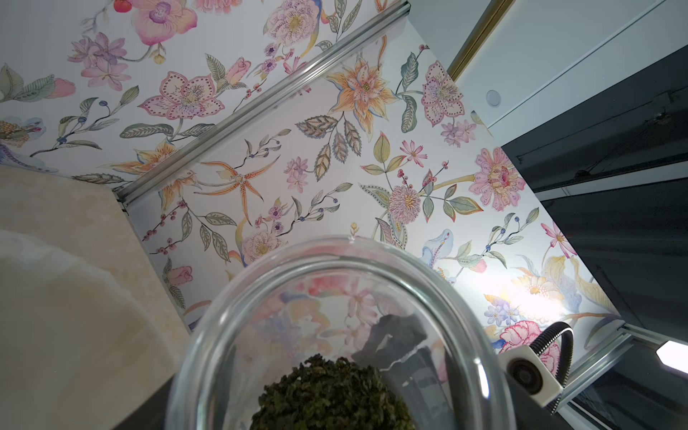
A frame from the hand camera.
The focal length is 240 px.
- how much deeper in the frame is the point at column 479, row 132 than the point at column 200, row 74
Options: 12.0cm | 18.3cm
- 18.3cm
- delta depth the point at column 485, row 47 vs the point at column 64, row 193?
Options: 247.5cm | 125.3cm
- 125.3cm
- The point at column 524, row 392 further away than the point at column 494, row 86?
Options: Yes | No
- No
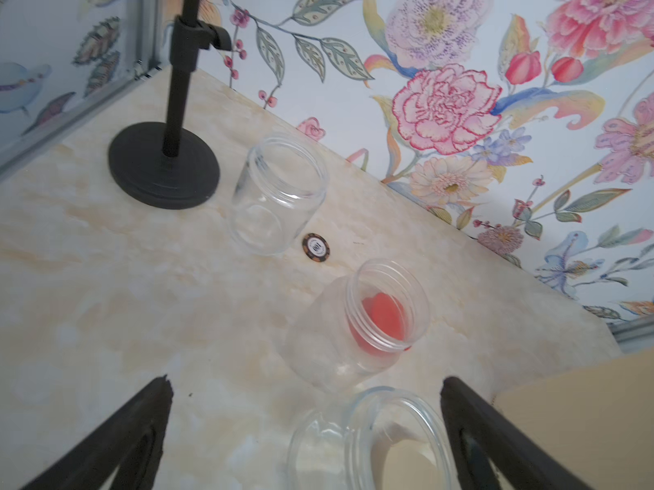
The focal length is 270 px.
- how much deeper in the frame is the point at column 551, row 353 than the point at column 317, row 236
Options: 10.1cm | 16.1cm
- 16.1cm
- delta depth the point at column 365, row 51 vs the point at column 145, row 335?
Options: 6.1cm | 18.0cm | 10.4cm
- 18.0cm
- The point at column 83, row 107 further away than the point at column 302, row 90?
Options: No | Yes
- No
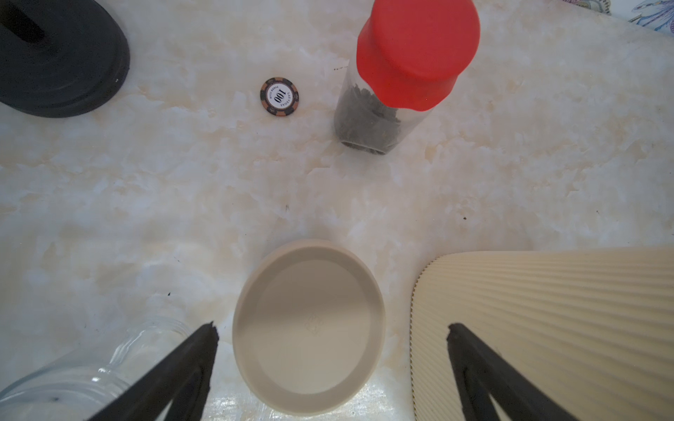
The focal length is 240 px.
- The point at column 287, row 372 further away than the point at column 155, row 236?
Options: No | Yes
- No
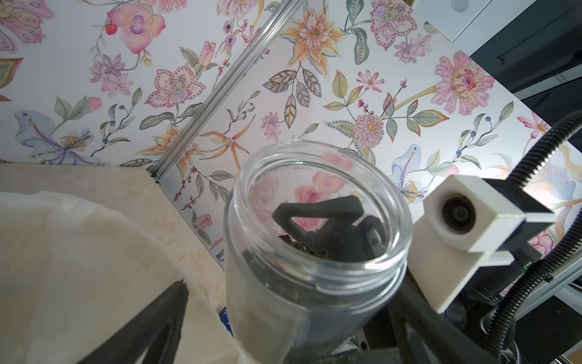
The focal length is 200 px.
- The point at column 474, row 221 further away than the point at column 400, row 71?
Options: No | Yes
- No
